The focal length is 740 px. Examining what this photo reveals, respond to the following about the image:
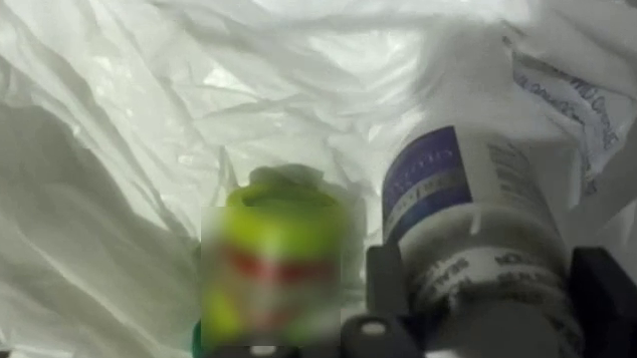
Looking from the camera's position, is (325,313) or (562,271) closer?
(562,271)

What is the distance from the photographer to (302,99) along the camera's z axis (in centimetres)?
22.7

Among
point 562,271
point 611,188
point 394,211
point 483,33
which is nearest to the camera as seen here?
point 562,271

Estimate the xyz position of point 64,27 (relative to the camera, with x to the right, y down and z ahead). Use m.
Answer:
(-0.074, -0.044, 0.221)

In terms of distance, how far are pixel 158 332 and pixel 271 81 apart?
0.272 ft

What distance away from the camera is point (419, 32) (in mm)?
213

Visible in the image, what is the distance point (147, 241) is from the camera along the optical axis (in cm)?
25.4

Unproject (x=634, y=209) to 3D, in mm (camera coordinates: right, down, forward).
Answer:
(98, 9, 223)

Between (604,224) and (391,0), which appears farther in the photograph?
(604,224)

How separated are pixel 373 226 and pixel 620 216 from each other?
0.259 ft

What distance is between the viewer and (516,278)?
14.7 centimetres

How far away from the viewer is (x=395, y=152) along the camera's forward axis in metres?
0.230

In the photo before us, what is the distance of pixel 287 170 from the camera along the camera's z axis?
0.782 feet

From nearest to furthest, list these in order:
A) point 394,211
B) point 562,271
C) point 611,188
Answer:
point 562,271 → point 394,211 → point 611,188

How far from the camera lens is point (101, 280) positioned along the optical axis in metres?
0.240

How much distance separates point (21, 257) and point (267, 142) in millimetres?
80

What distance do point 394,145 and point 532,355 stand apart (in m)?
0.099

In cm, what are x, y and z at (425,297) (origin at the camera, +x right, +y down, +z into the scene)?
(2.2, 2.5, 15.1)

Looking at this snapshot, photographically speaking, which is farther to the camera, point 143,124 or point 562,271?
point 143,124

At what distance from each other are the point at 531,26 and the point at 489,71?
1.7 cm

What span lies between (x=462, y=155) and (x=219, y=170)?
91 millimetres

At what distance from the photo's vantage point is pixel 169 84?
0.229 meters

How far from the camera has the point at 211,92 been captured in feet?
0.752
